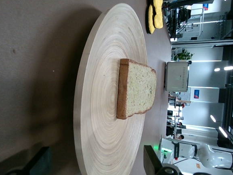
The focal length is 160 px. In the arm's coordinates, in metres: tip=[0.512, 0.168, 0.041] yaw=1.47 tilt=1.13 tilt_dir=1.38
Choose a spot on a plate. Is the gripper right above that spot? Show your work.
Plate: at (98, 124)
Spot straight below the gripper: (85, 145)
Gap right in the picture ≈ 0.065 m
Gap up in the picture ≈ -0.004 m
Picture right, in the arm's axes = (cos(yaw), sin(yaw)) = (cos(1.47), sin(1.47)) = (0.101, 0.995)
Picture up, in the arm's axes = (-sin(yaw), cos(yaw)) = (-0.995, 0.101)
Move = gap right * picture right + gap up * picture up = 0.065 * (0.101, 0.995) + (-0.004) * (-0.995, 0.101) = (0.011, 0.064) m
Target = tip + move = (0.512, 0.168) + (0.011, 0.064) = (0.523, 0.232) m
Distance to move = sqrt(0.011^2 + 0.064^2) = 0.065 m
Lined up (within 0.02 m)? 0.065 >= 0.02, so no
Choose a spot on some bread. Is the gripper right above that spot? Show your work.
Bread: at (137, 90)
Spot straight below the gripper: (85, 145)
Gap right in the picture ≈ 0.187 m
Gap up in the picture ≈ 0.030 m
Picture right, in the arm's axes = (cos(yaw), sin(yaw)) = (cos(1.47), sin(1.47)) = (0.101, 0.995)
Picture up, in the arm's axes = (-sin(yaw), cos(yaw)) = (-0.995, 0.101)
Move = gap right * picture right + gap up * picture up = 0.187 * (0.101, 0.995) + 0.030 * (-0.995, 0.101) = (-0.011, 0.189) m
Target = tip + move = (0.512, 0.168) + (-0.011, 0.189) = (0.501, 0.357) m
Distance to move = sqrt((-0.011)^2 + 0.189^2) = 0.189 m
Lined up (within 0.02 m)? 0.189 >= 0.02, so no
